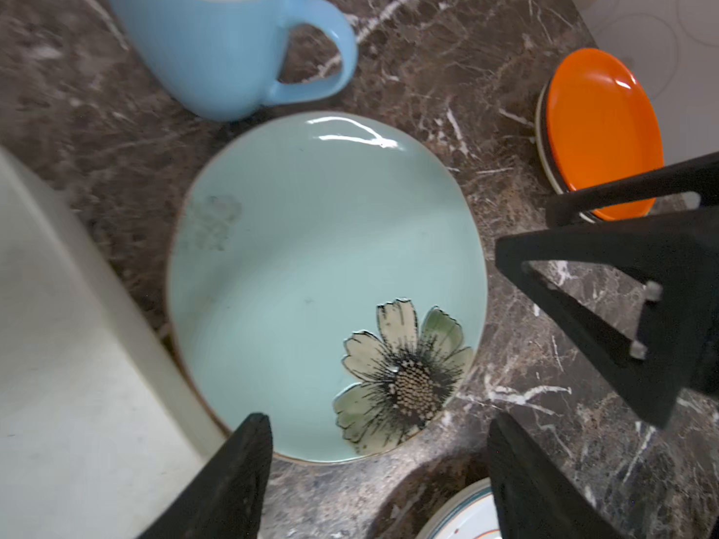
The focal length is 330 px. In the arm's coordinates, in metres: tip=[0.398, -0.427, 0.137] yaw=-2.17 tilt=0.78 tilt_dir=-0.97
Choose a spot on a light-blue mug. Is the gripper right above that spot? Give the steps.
Light-blue mug: at (208, 10)
Going straight down, the gripper lands at: (313, 383)
Error right in the image: about -0.061 m
Error up in the image: about 0.137 m
Image right, in the arm's axes = (cos(yaw), sin(yaw)) = (cos(-2.17), sin(-2.17)) = (-0.564, -0.826)
Image up, in the arm's axes = (-sin(yaw), cos(yaw)) = (0.826, -0.564)
Move = error right * image right + error up * image up = -0.061 * (-0.564, -0.826) + 0.137 * (0.826, -0.564) = (0.148, -0.027) m
Goal = tip + move = (0.398, -0.427) + (0.148, -0.027) = (0.546, -0.454) m
Distance to move = sqrt(0.148^2 + (-0.027)^2) = 0.150 m
Lined up (within 0.02 m)? 0.150 >= 0.02, so no
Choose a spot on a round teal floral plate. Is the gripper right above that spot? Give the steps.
Round teal floral plate: at (329, 271)
Going straight down, the gripper lands at: (313, 383)
Error right in the image: about 0.007 m
Error up in the image: about 0.063 m
Image right, in the arm's axes = (cos(yaw), sin(yaw)) = (cos(-2.17), sin(-2.17)) = (-0.564, -0.826)
Image up, in the arm's axes = (-sin(yaw), cos(yaw)) = (0.826, -0.564)
Move = error right * image right + error up * image up = 0.007 * (-0.564, -0.826) + 0.063 * (0.826, -0.564) = (0.048, -0.041) m
Goal = tip + move = (0.398, -0.427) + (0.048, -0.041) = (0.446, -0.468) m
Distance to move = sqrt(0.048^2 + (-0.041)^2) = 0.063 m
Lined up (within 0.02 m)? 0.063 >= 0.02, so no
